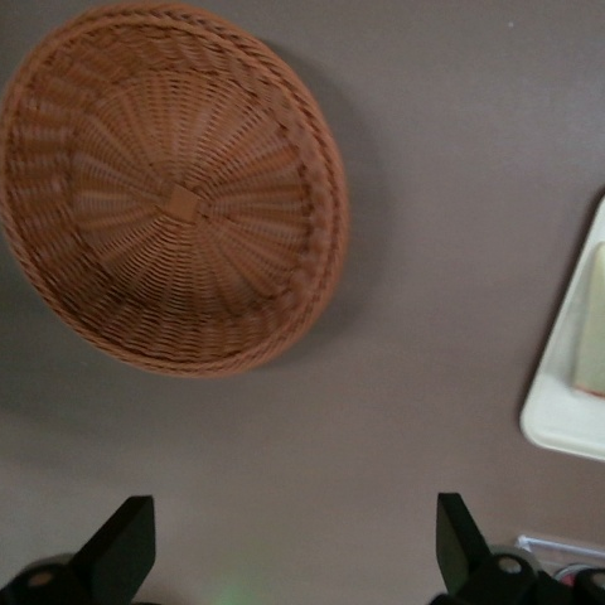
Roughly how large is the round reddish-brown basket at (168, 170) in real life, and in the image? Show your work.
Real size: about 28.9 cm
Opposite edges: (33, 51), (309, 327)
Size in pixels = sqrt((309 - 33)^2 + (327 - 51)^2) = 390 px
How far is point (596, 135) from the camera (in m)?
0.393
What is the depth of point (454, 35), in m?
0.380
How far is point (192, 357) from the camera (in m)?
0.439
